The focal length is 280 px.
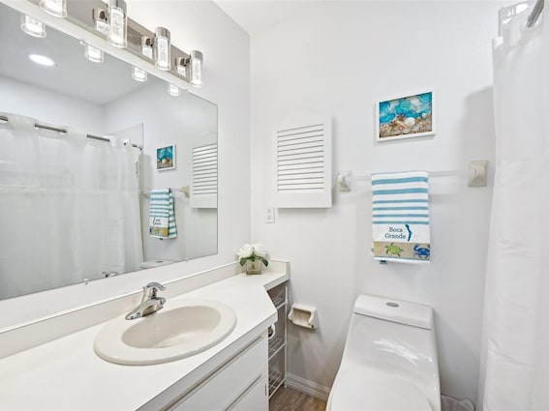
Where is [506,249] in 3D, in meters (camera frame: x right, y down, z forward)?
(0.76, 0.14, 0.90)

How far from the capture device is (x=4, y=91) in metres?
0.91

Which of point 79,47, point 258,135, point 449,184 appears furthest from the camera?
point 258,135

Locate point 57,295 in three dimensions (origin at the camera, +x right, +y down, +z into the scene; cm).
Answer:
(-78, 32, 101)

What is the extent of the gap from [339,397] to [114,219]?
117 centimetres

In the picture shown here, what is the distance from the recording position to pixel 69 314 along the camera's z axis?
1.01 m

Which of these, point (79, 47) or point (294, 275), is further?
point (294, 275)

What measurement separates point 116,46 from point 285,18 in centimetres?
112

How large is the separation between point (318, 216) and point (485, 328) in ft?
3.08

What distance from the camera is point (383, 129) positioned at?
1488 mm

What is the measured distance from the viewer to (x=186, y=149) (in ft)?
4.94

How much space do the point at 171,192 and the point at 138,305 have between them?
1.80 ft

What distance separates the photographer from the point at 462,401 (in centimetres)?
132

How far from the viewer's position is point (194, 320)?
126 centimetres

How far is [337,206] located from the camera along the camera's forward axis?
1.63m

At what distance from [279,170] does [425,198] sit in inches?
33.6

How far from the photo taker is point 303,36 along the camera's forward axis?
176 centimetres

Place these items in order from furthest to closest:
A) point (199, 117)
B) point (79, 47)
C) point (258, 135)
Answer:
point (258, 135) > point (199, 117) > point (79, 47)

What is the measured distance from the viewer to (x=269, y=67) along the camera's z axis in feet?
6.25

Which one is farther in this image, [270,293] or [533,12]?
[270,293]

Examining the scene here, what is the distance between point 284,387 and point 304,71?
2.02 m

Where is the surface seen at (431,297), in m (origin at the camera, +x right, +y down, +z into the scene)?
(0.79, 0.46, 1.38)

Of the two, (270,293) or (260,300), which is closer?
(260,300)
